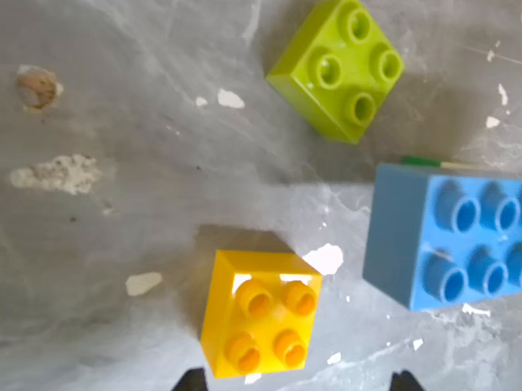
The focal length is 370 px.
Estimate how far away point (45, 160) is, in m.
0.10
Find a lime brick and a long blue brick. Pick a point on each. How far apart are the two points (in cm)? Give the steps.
Lime brick: pixel (339, 68), depth: about 10.8 cm
Long blue brick: pixel (453, 227), depth: about 8.7 cm
Gap across the image: about 4.8 cm
Depth gap = 10.8 - 8.7 = 2.1 cm
Straight-line distance = sqrt(gap across the image^2 + depth gap^2) = sqrt(4.8^2 + 2.1^2) = 5.2 cm
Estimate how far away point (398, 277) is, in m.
0.09
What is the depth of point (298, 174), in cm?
13.4
